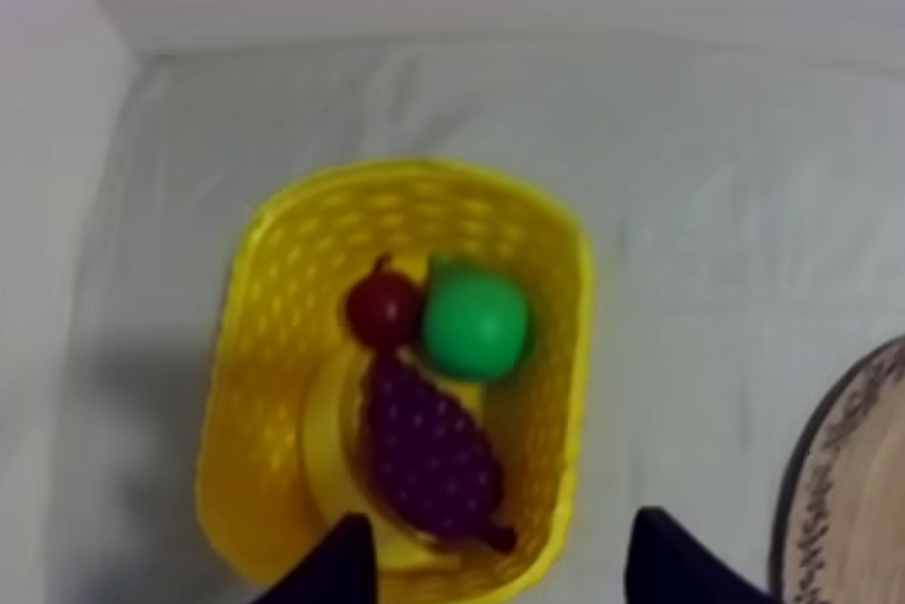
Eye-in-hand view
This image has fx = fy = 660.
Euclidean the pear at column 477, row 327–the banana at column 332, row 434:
11.4 centimetres.
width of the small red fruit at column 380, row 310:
5.0 centimetres.
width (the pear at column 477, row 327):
6.6 centimetres.
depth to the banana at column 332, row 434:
39.9 centimetres.
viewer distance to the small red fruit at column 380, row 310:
39.5 centimetres.
